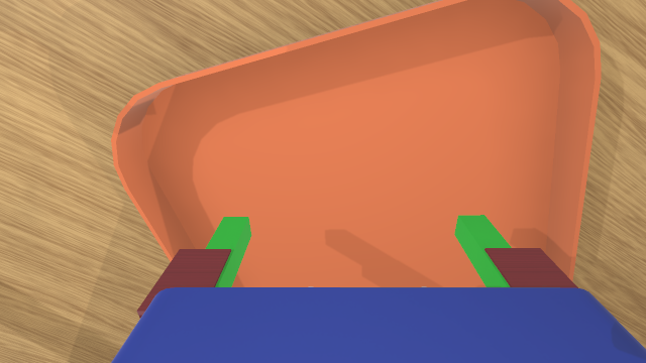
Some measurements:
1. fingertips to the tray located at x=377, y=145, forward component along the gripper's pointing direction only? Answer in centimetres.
4.0 centimetres
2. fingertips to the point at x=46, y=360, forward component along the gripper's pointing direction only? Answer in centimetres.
5.0 centimetres
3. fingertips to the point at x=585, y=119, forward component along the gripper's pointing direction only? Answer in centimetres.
1.7 centimetres
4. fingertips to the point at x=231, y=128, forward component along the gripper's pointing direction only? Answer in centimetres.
4.1 centimetres
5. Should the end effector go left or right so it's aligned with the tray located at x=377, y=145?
right
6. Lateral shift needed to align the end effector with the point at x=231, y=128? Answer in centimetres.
left by 7.2 centimetres
